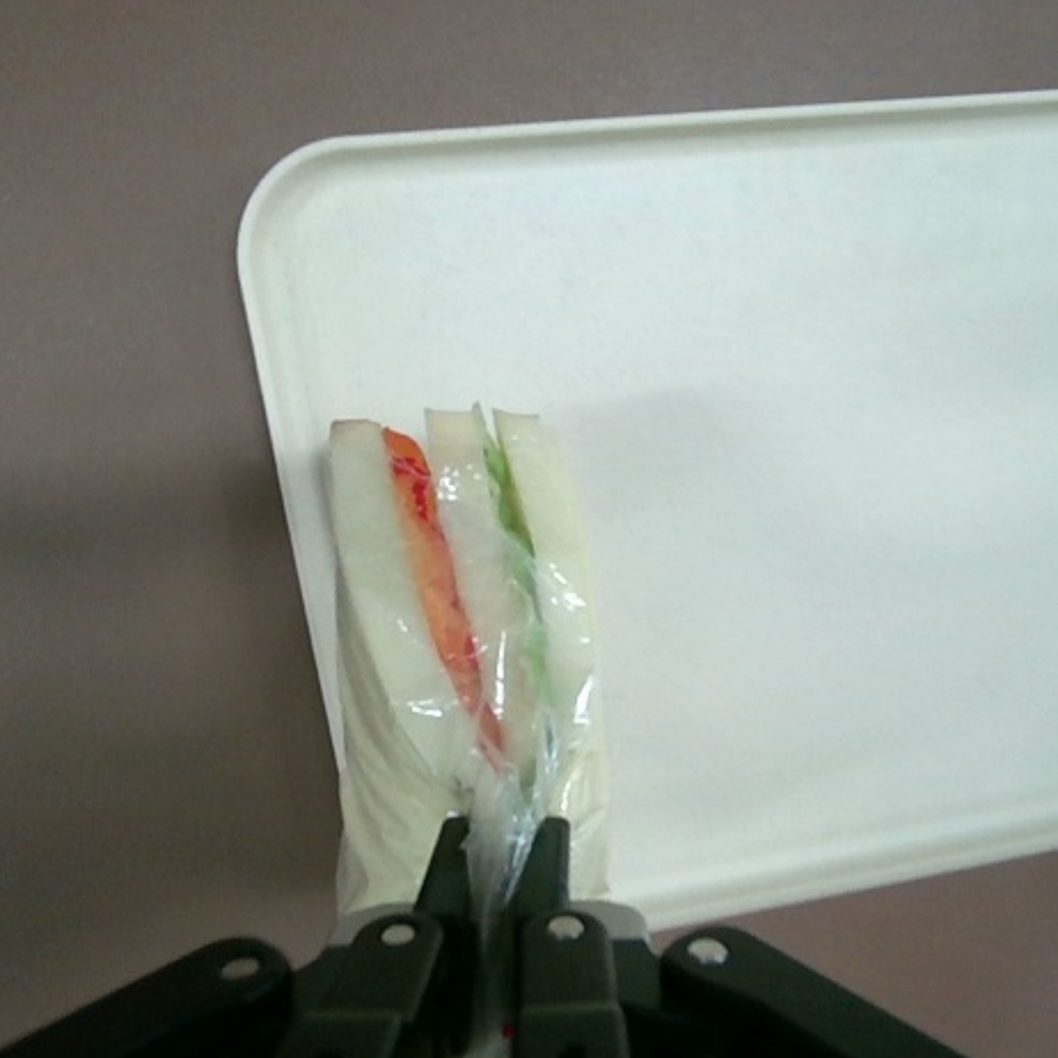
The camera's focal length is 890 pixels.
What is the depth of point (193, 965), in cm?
10.5
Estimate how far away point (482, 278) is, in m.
0.269
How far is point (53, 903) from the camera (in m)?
0.293
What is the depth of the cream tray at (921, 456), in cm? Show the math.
Real size ≈ 27.7 cm
Edges: (792, 107), (844, 891)
Apparent size = √((844 - 792)² + (891 - 107)²) = 786 px
Depth = focal length × real size / apparent size = 890 × 27.7 / 786 = 31.4 cm
